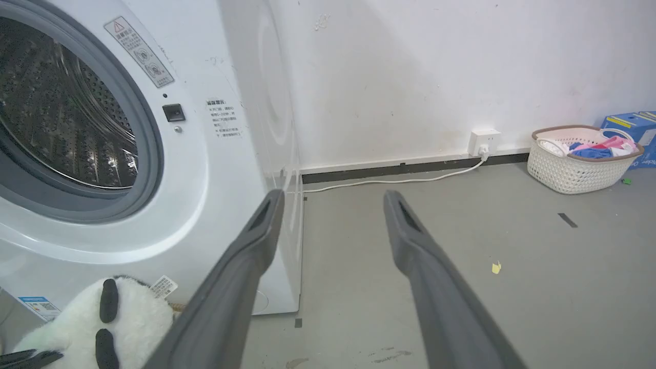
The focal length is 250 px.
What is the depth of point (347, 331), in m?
0.534
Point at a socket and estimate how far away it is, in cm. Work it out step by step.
Pixel: (484, 136)
Edge pixels: (469, 142), (498, 142)
Size in the image = 498 − 469 = 29 px
True size ≈ 10.3 cm
Distance = focal length × true size / size in the image = 250 × 10.3 / 29 = 88.8 cm
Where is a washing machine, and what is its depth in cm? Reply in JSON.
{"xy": [149, 151], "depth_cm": 34.3}
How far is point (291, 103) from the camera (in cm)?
81.7
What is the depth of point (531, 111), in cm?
87.5
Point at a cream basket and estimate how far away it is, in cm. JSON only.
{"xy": [572, 175], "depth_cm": 76.0}
